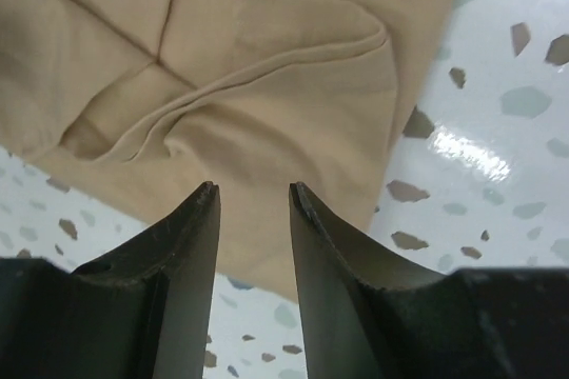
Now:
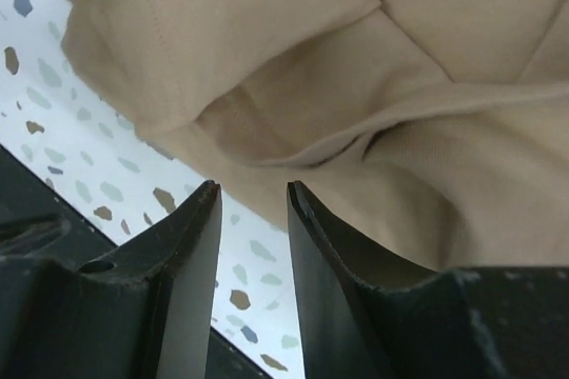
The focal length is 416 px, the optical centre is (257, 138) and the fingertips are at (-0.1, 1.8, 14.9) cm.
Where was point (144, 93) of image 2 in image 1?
[26, 132]
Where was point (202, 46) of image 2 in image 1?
[56, 97]
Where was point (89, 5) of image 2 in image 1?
out of view
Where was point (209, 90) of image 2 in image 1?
[63, 121]
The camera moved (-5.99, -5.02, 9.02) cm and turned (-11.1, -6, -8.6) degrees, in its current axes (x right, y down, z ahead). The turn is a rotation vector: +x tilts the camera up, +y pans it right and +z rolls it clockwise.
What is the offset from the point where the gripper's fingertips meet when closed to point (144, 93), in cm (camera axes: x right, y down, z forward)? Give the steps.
Same point in image 1: (26, 132)
Lens distortion: small
Corrected for the turn = (26, 132) rotated by (11.1, 6, 8.6) degrees = (84, 22)
Disparity in y = 22 − 93 = -71 px
Pixels from centre = 22 − 138 = -116 px
Depth = (focal length × move down − pixels from centre × move ahead) / disparity = (416 × (-5.02) − (-116) × 9.02) / (-71) = (-2088.32 − (-1046.32)) / (-71) = -1042 / (-71) = 14.7 cm
Right of the camera = (x − centre x) × depth / focal length = (144 − 257) × 14.7 / 416 = -4.0 cm
Down from the camera = (y − centre y) × depth / focal length = (93 − 138) × 14.7 / 416 = -1.6 cm
Offset = (right, down, depth) − fingertips = (-4.0, -1.6, 14.7) − (-0.1, 1.8, 14.9) = (-3.9, -3.4, -0.2) cm
Between the fingers? no
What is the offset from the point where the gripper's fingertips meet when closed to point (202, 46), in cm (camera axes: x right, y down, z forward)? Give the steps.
Same point in image 1: (56, 97)
Lens distortion: small
Corrected for the turn = (56, 97) rotated by (11.1, 6, 8.6) degrees = (114, -10)
Disparity in x = 114 − 202 = -88 px
Pixels from centre = 114 − 257 = -143 px
Depth = (focal length × move right − pixels from centre × move ahead) / disparity = (416 × (-5.99) − (-143) × 9.02) / (-88) = (-2491.84 − (-1289.86)) / (-88) = -1201.98 / (-88) = 13.7 cm
Right of the camera = (x − centre x) × depth / focal length = (202 − 257) × 13.7 / 416 = -1.8 cm
Down from the camera = (y − centre y) × depth / focal length = (46 − 138) × 13.7 / 416 = -3.0 cm
Offset = (right, down, depth) − fingertips = (-1.8, -3.0, 13.7) − (-0.1, 1.8, 14.9) = (-1.7, -4.8, -1.2) cm
Between the fingers? no
